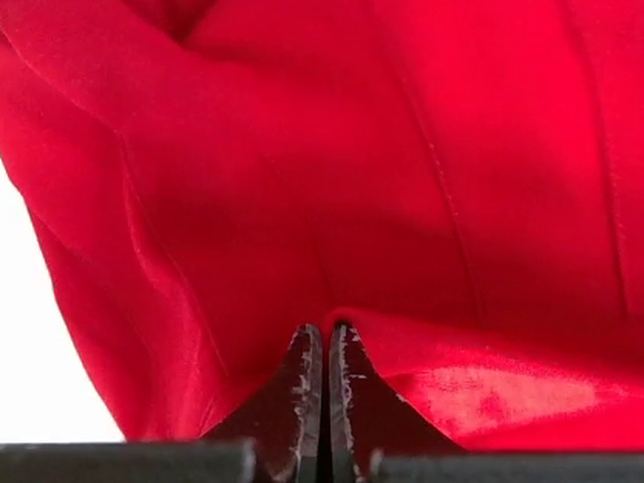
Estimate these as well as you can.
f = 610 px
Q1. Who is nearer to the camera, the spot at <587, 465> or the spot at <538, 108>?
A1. the spot at <587, 465>

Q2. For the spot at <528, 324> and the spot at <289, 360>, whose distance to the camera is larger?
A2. the spot at <528, 324>

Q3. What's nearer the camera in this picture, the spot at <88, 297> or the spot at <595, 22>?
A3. the spot at <595, 22>

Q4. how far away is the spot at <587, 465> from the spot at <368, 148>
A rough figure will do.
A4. approximately 14 cm

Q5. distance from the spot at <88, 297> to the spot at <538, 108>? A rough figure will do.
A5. approximately 14 cm

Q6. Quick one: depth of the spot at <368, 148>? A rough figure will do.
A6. approximately 17 cm

